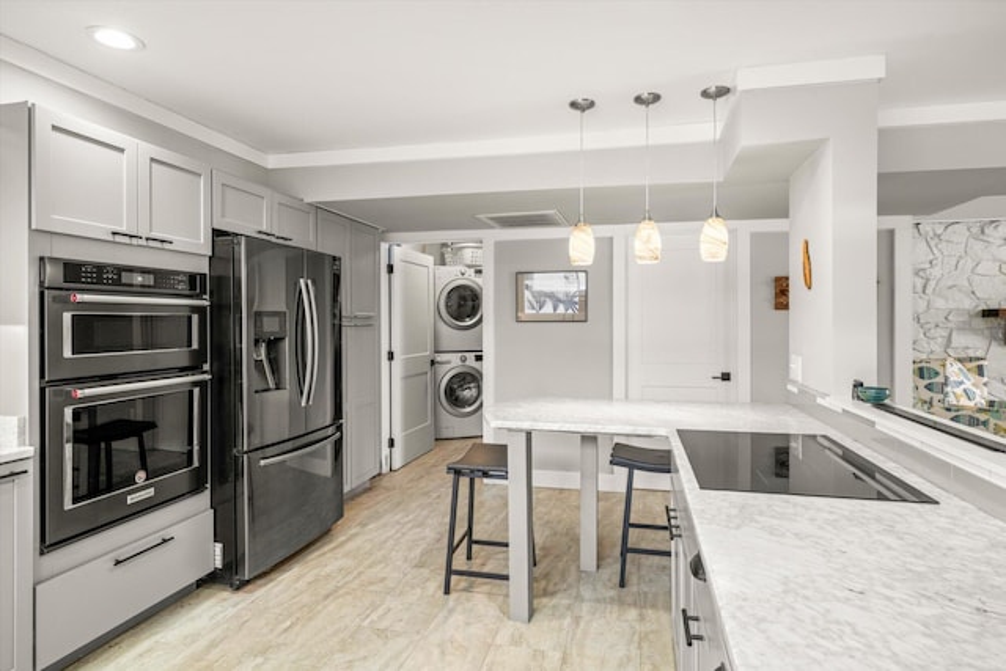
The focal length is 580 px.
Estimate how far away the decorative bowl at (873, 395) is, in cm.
213.7
